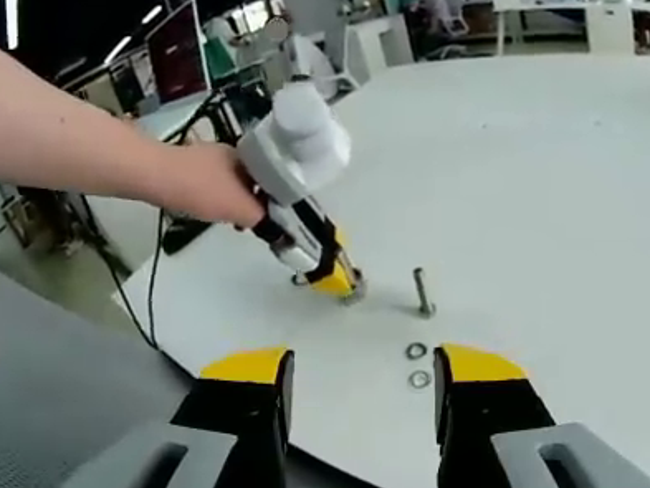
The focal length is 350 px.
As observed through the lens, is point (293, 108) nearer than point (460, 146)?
Yes

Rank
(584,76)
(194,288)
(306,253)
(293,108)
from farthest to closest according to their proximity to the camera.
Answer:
(584,76) > (194,288) > (306,253) > (293,108)

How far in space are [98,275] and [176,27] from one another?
2.417 meters

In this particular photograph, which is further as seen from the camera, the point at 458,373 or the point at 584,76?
the point at 584,76

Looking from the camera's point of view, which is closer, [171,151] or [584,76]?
[171,151]

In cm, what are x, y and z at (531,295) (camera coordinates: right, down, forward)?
(19.6, 5.5, 29.2)

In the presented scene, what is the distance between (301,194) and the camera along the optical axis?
262 millimetres

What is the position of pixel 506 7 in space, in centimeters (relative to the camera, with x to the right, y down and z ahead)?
(145.7, -187.0, 205.8)

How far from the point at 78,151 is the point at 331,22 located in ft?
19.333

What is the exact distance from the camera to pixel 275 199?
0.271m

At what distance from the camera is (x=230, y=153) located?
26.8cm

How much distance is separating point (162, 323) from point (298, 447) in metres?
0.288

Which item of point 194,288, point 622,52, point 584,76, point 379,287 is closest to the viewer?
point 379,287

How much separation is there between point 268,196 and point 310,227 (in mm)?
66

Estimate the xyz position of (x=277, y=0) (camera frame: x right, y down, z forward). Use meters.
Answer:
(-0.871, -3.940, 4.706)

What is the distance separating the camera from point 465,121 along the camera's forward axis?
0.625m

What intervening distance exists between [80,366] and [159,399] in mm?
215

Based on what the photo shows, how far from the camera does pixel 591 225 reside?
316 mm

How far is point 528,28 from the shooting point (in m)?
3.591

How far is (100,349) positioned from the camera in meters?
0.455

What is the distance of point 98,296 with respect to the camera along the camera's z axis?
215.7cm

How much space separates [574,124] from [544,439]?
2.070 feet

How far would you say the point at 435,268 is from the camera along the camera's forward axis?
14.53 inches
